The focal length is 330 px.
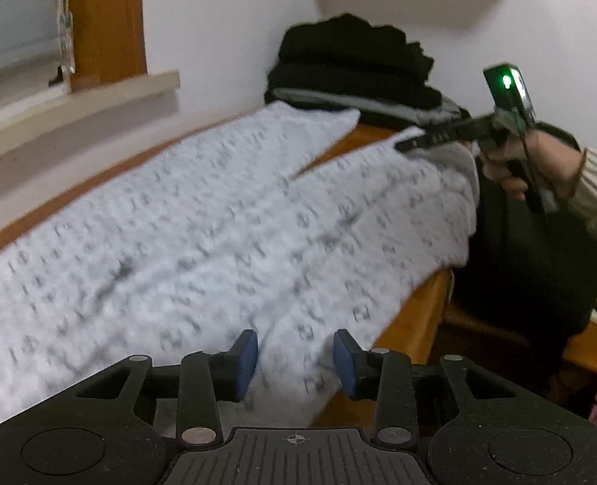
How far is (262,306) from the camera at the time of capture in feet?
0.587

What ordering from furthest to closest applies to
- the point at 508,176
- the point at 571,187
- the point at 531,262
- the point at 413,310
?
the point at 531,262
the point at 508,176
the point at 571,187
the point at 413,310

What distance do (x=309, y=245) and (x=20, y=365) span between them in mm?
196

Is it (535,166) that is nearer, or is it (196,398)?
(196,398)

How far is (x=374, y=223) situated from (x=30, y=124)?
0.344 m

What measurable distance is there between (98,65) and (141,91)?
0.071m

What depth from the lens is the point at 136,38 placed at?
33.3cm

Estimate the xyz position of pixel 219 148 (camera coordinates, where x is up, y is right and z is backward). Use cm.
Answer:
(11.6, -9.6, -39.2)

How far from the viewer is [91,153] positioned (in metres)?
0.354

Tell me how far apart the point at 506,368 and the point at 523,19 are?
2.512 ft

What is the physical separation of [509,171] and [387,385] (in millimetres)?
347

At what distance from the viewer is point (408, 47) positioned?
22.07 inches

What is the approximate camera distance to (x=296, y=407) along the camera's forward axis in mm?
131

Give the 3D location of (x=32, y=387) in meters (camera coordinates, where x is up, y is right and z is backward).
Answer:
(-0.069, -0.128, -0.111)

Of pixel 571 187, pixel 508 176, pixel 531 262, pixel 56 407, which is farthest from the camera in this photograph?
pixel 531 262

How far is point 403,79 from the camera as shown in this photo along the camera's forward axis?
52.3cm

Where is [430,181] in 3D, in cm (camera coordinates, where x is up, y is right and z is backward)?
(6.3, 13.4, -31.8)

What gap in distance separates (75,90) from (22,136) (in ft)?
0.513

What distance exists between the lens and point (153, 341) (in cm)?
15.3

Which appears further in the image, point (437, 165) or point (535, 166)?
point (437, 165)

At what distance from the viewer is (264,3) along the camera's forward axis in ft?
1.768

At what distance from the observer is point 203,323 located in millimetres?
167

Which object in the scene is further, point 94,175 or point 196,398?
point 94,175
